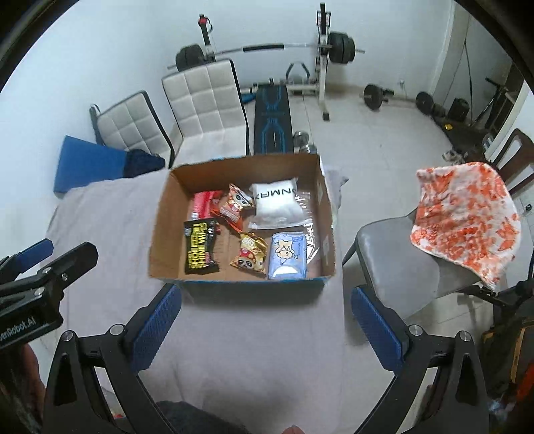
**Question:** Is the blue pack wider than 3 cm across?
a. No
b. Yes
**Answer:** b.

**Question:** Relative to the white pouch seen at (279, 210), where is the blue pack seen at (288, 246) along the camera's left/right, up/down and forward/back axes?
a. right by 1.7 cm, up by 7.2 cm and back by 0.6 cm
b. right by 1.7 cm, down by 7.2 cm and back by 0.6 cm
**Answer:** b.

